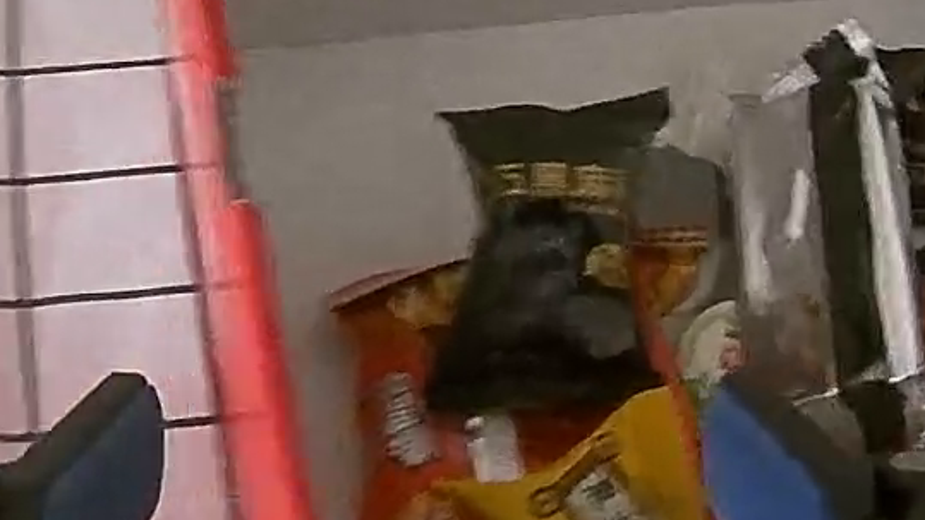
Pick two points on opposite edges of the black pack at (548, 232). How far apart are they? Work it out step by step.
Real size ~ 7.1 cm
Edges: (540, 408), (554, 110)
Apparent size = sqrt((554 - 540)**2 + (408 - 110)**2) = 298 px
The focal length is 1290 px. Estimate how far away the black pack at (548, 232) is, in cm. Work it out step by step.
Distance = focal length * real size / apparent size = 1290 * 7.1 / 298 = 30.7 cm
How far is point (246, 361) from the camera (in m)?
0.239
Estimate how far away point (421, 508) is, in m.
0.282
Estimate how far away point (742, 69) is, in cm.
41.0
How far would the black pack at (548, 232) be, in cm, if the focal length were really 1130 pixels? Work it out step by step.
Distance = focal length * real size / apparent size = 1130 * 7.1 / 298 = 26.9 cm
